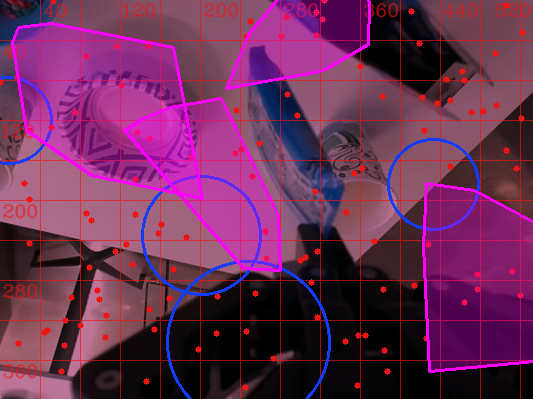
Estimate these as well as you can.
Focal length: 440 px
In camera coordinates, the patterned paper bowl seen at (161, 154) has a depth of 53 cm.
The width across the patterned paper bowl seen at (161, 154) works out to 15 cm.
